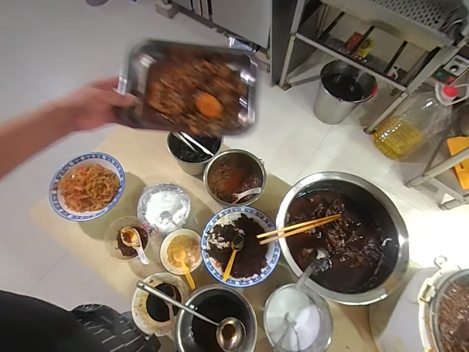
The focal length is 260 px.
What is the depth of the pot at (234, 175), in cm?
72.9
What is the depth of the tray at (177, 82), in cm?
50.3
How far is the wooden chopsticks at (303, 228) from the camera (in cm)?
60.2
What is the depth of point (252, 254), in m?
0.637
